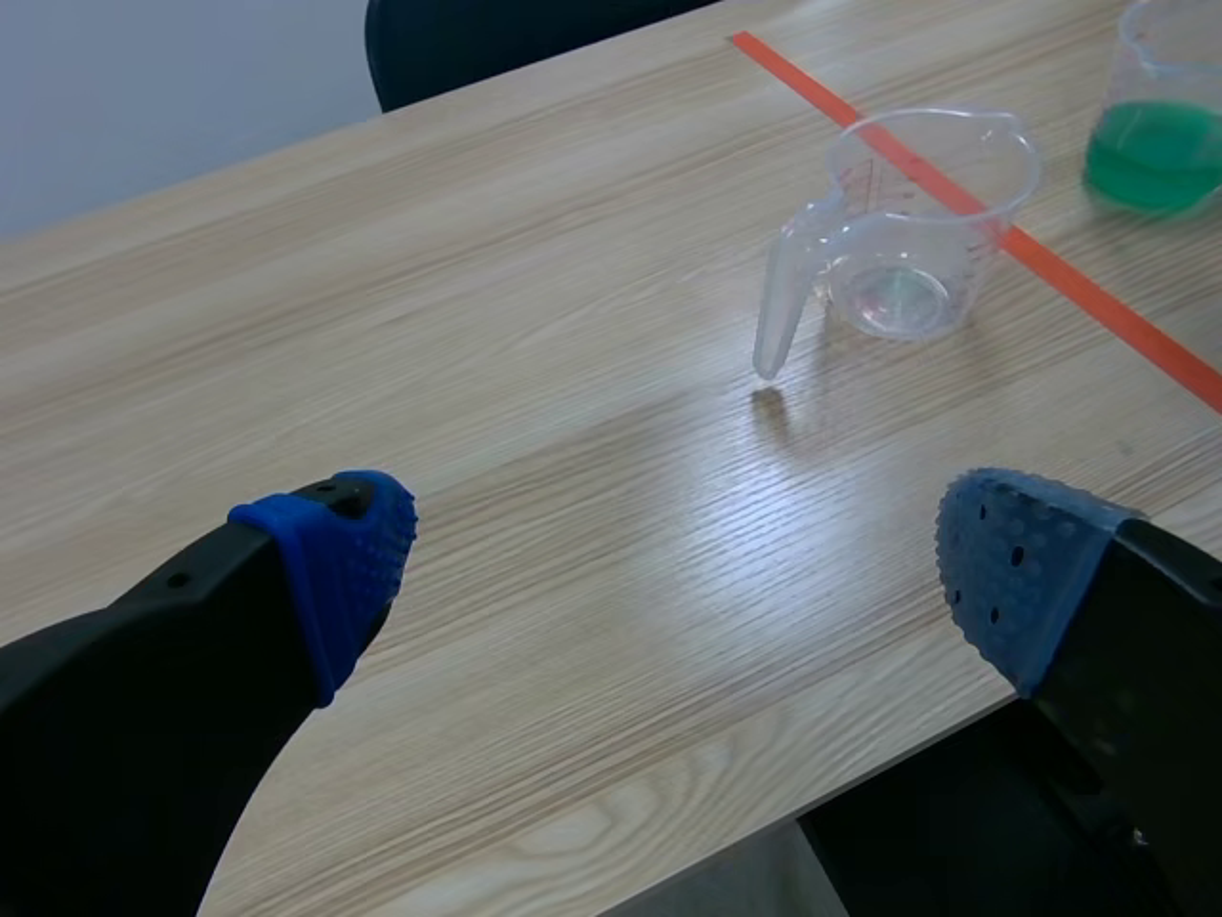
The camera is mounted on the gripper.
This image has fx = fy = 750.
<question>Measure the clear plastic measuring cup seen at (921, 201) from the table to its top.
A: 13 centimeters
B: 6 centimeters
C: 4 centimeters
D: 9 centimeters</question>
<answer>D</answer>
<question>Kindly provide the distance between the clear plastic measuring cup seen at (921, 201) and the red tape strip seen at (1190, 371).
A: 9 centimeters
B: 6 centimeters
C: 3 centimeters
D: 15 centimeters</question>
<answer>D</answer>
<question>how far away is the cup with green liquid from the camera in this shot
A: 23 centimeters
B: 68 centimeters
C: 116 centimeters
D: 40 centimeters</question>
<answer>D</answer>
